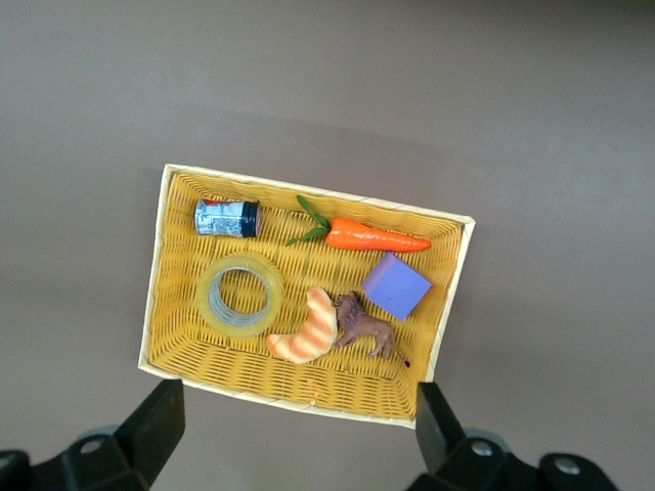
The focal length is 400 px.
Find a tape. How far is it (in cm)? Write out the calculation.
Pixel: (230, 322)
Opposite edges: (197, 294), (282, 294)
Apparent size = 282 − 197 = 85 px
Real size ≈ 11.2 cm
Distance from the camera = focal length × real size / apparent size = 400 × 11.2 / 85 = 52.7 cm
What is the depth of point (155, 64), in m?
0.53
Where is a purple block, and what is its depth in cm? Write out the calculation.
Pixel: (394, 285)
Opposite edges: (372, 269), (417, 304)
Apparent size = √((417 − 372)² + (304 − 269)²) = 57 px
Real size ≈ 7.3 cm
Distance from the camera = focal length × real size / apparent size = 400 × 7.3 / 57 = 51.2 cm
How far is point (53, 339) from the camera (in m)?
0.58
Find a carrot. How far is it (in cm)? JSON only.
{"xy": [344, 234], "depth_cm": 51.5}
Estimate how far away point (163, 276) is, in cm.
52.0
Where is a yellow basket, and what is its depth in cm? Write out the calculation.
Pixel: (344, 384)
Opposite edges: (151, 271), (445, 325)
Apparent size = √((445 − 151)² + (325 − 271)²) = 299 px
Real size ≈ 37.8 cm
Distance from the camera = focal length × real size / apparent size = 400 × 37.8 / 299 = 50.6 cm
